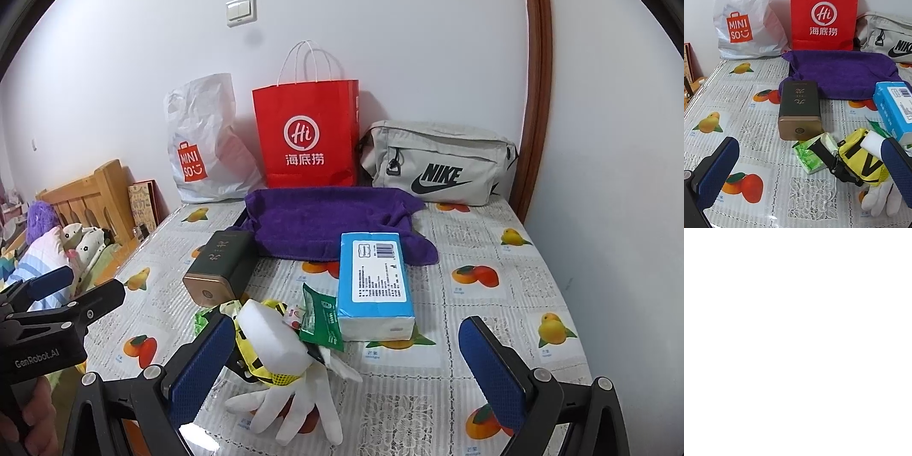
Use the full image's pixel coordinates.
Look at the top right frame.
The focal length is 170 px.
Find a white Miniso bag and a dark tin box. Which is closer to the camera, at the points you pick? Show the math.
White Miniso bag: pixel (744, 20), depth ≈ 45.8 cm
Dark tin box: pixel (799, 111), depth ≈ 31.1 cm
Comparison: 31.1 < 45.8
Closer: dark tin box
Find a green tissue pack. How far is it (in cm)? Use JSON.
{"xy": [812, 156], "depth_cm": 27.7}
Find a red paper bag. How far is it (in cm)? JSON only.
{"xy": [823, 14], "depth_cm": 53.1}
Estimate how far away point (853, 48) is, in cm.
67.5
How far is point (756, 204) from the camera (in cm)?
22.1
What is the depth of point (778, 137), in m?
0.34
